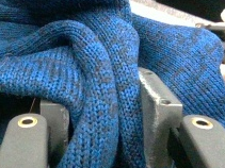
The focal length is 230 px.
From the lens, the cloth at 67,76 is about eight centimetres away.
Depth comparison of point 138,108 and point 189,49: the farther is point 189,49.
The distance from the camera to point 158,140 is eight centimetres.
